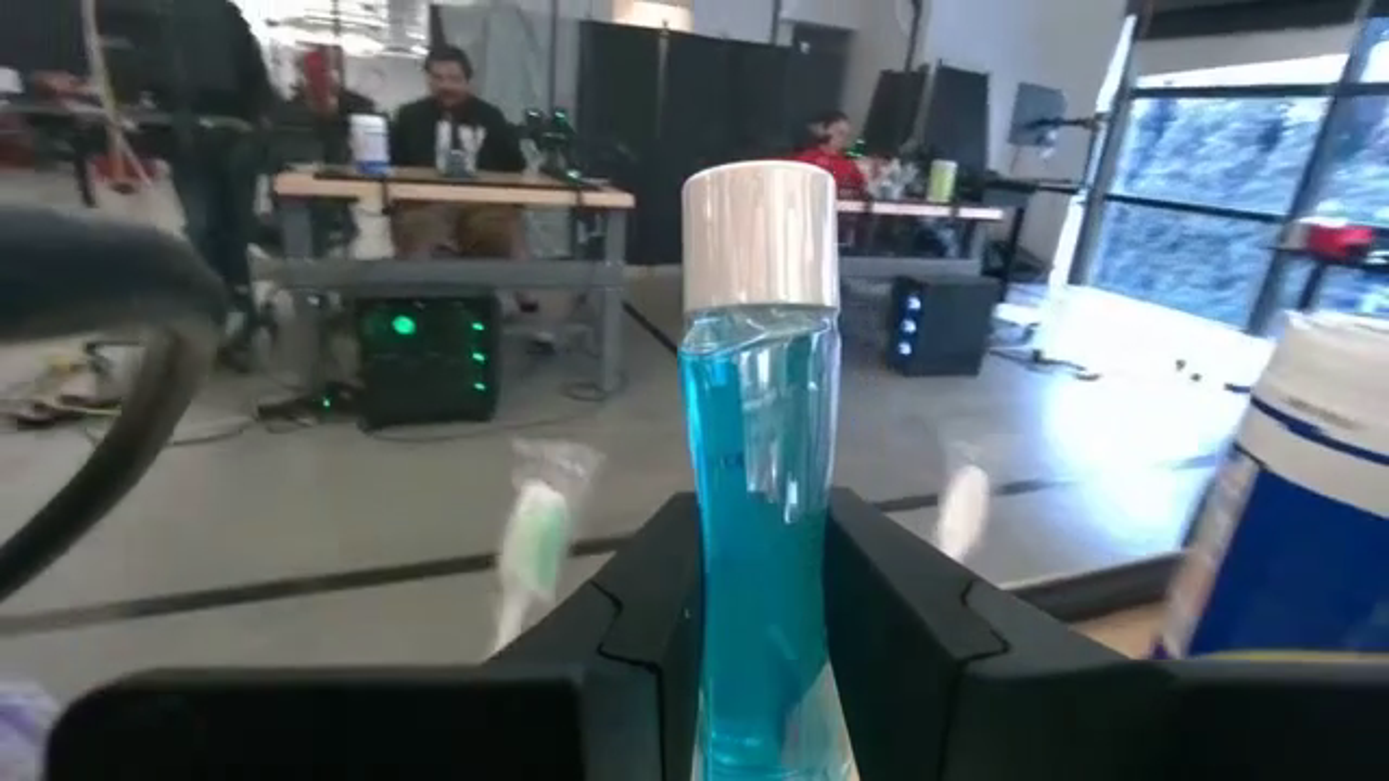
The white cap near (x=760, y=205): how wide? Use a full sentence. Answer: The physical width of the white cap near (x=760, y=205) comes out to 2.1cm.
